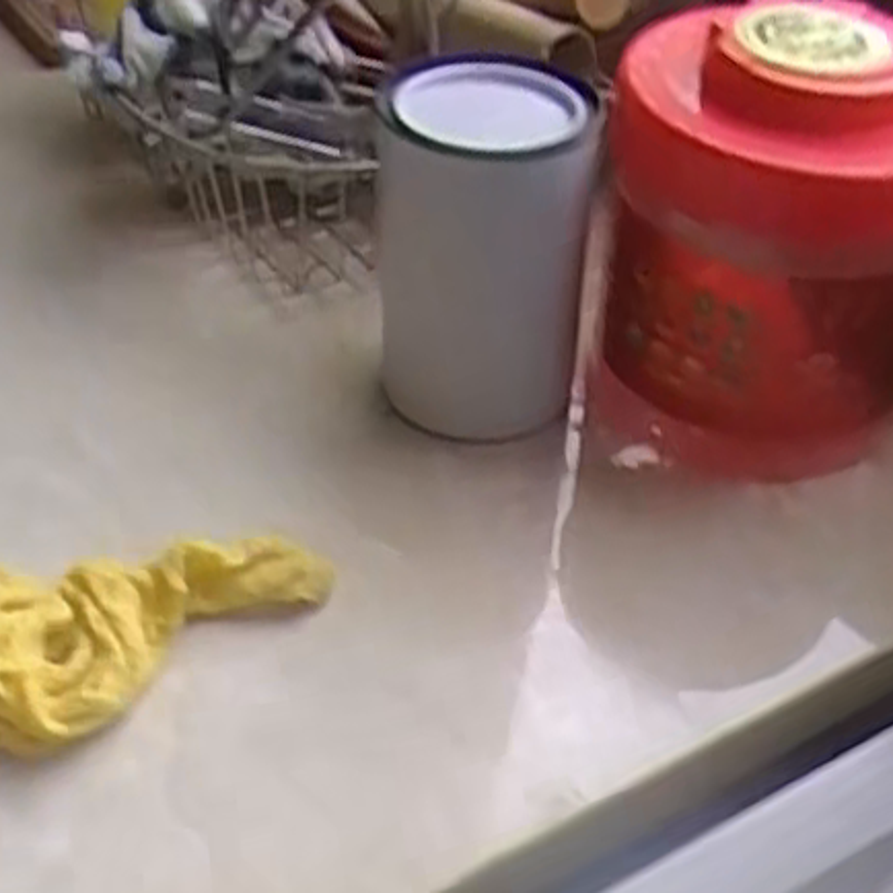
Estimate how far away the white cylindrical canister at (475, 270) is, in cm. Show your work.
Opposite edges: (489, 53), (489, 441)
Real span ~ 19.2 cm
Span in the image = 441 - 53 = 388 px
Focal length ~ 1280 px
Distance = focal length * real span / span in the image = 1280 * 19.2 / 388 = 63.3 cm
